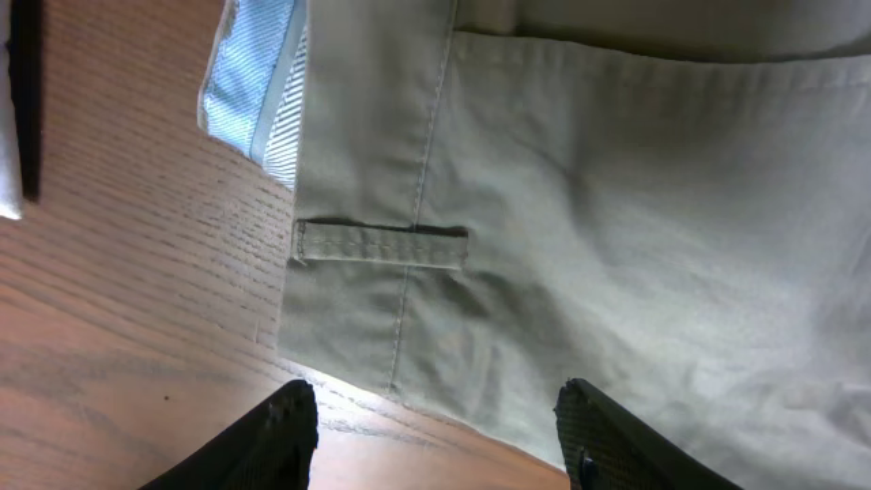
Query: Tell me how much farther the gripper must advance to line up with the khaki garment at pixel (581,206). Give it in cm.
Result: 8.7 centimetres or so.
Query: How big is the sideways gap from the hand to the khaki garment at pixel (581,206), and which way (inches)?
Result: Estimate: 2.2 inches right.
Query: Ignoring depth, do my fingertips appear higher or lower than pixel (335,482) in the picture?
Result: The fingertips are higher in the picture.
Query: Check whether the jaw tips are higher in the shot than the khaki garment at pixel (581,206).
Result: No.
